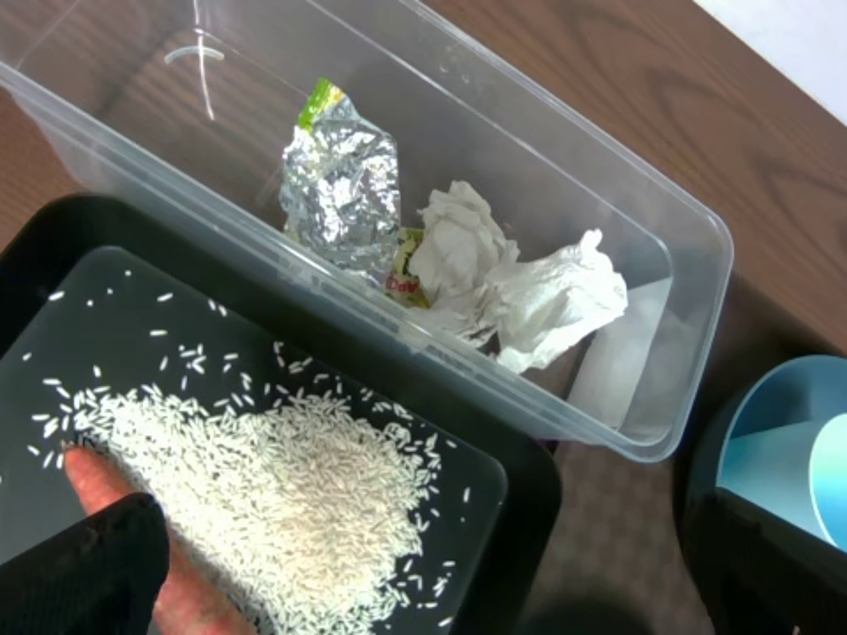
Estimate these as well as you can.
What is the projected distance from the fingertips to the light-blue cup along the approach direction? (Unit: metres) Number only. 0.174
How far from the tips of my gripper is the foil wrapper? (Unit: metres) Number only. 0.226
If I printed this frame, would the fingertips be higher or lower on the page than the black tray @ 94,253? lower
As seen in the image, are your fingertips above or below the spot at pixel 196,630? above
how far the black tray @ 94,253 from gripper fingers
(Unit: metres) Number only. 0.244
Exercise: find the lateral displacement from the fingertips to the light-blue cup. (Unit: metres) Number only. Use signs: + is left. -0.224
